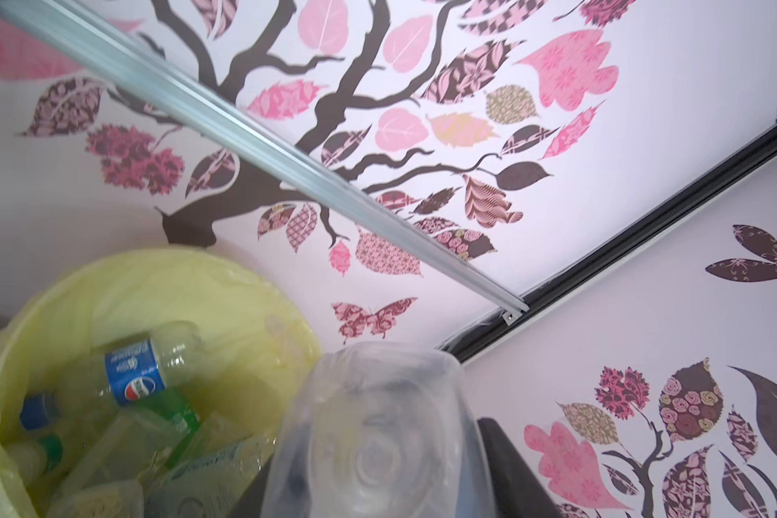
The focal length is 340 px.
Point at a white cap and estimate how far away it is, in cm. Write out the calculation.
Position in the image: (29, 456)
Edge pixels: (21, 442), (39, 476)
Apparent size = √((39 − 21)² + (476 − 442)²) = 38 px
Physical size ≈ 3.4 cm
Depth = focal length × physical size ÷ apparent size = 340 × 3.4 ÷ 38 = 30.4 cm
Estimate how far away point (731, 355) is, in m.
0.532
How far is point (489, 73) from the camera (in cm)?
38.6
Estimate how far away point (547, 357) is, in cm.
71.2
